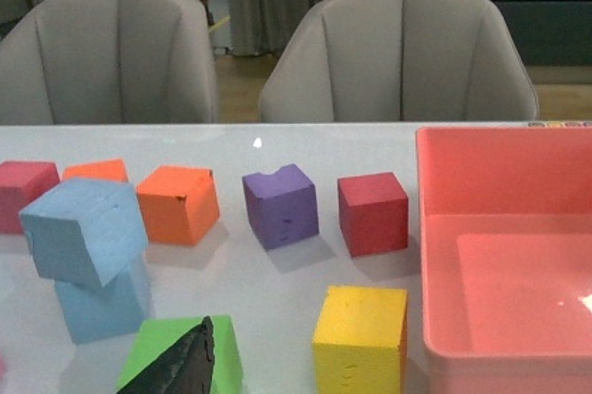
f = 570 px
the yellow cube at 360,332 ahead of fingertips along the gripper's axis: 21.4 centimeters
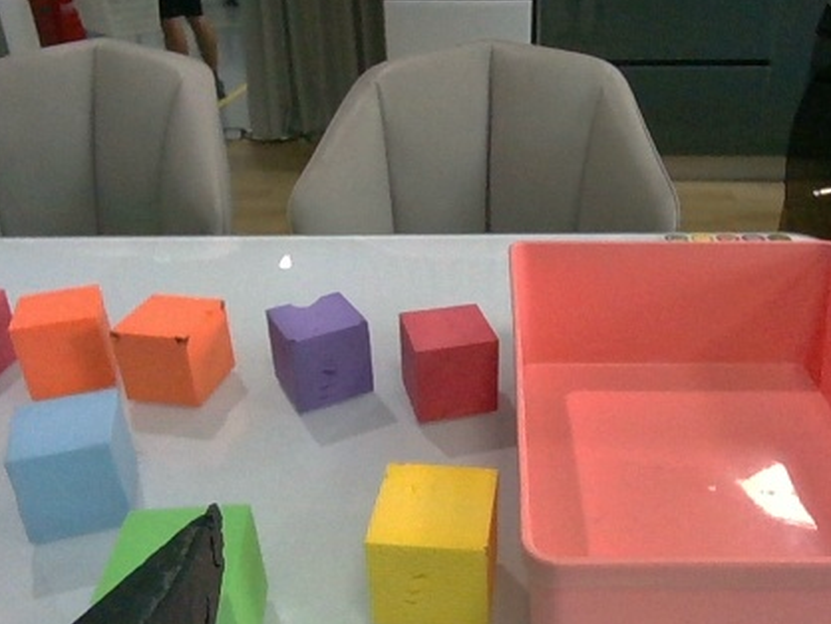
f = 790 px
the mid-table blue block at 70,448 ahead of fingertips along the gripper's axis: 27.8 centimeters
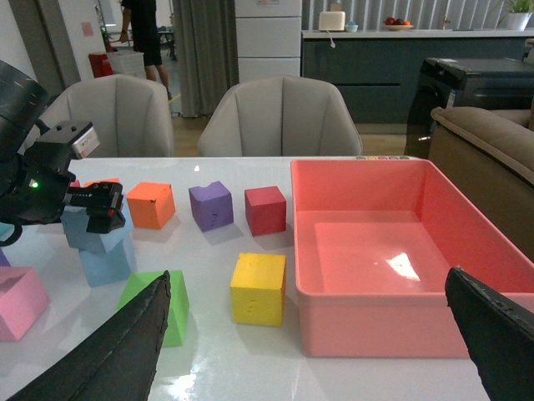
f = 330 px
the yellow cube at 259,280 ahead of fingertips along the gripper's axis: 21.3 centimeters
